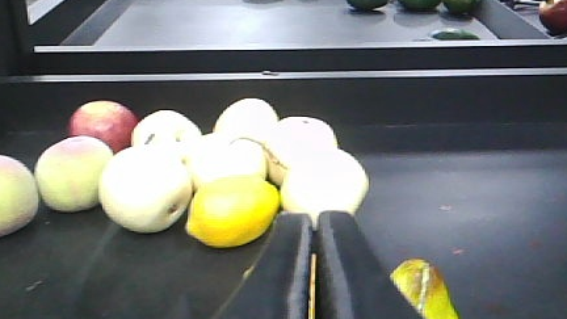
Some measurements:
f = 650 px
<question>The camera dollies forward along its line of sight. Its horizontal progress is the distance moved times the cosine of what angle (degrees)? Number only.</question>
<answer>28</answer>
